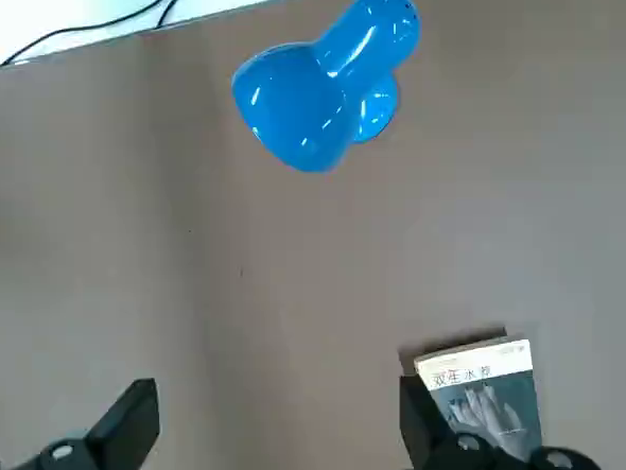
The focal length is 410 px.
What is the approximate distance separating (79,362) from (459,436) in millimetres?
675

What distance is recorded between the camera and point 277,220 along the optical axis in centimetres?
61.9

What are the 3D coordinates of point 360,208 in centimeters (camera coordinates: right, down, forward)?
(7.0, -4.0, 61.8)

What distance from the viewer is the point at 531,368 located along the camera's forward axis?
0.602 metres

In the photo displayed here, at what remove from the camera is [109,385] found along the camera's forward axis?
626mm

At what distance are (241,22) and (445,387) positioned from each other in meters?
0.618

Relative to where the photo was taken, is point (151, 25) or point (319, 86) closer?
point (319, 86)

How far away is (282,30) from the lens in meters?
0.605

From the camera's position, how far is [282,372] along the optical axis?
62.9cm

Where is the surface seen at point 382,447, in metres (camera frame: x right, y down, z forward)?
(0.108, 0.329, 0.635)

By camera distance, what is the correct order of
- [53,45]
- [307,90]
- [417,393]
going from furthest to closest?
[53,45] → [307,90] → [417,393]

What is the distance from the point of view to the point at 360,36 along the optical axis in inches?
11.54

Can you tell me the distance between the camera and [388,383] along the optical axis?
632 millimetres

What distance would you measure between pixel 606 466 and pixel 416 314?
0.376 meters

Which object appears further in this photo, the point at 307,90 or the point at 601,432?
the point at 601,432

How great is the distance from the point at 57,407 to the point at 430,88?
2.459 ft

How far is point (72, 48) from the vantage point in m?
0.605

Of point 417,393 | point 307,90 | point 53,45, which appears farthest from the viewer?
point 53,45

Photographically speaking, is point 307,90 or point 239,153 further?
point 239,153

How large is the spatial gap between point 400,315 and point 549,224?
0.859 ft

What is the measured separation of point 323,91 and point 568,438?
26.12 inches

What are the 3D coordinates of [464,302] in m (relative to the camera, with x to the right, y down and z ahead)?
(0.229, 0.103, 0.627)

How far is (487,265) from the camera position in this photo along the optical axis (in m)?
0.624
